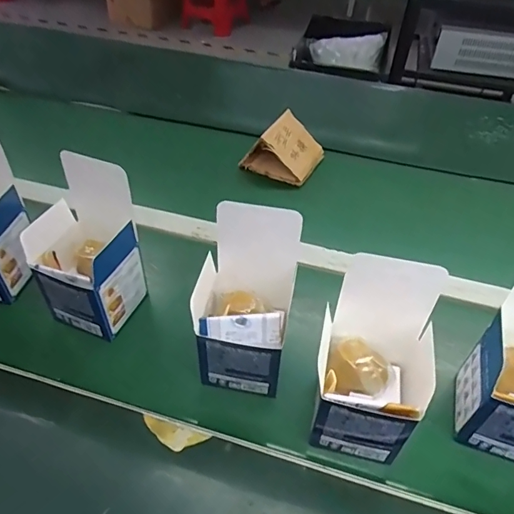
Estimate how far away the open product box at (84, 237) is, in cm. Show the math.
Opposite edges: (67, 151), (100, 337)
True size ≈ 21.1 cm
Apparent size = √((100 − 67)² + (337 − 151)²) = 189 px
Focal length ≈ 440 px
Distance from the camera = focal length × true size ÷ apparent size = 440 × 21.1 ÷ 189 = 49.1 cm
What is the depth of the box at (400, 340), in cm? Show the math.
Opposite edges: (398, 259), (364, 459)
True size ≈ 18.2 cm
Apparent size = √((398 − 364)² + (459 − 259)²) = 203 px
Distance from the camera = focal length × true size ÷ apparent size = 440 × 18.2 ÷ 203 = 39.4 cm
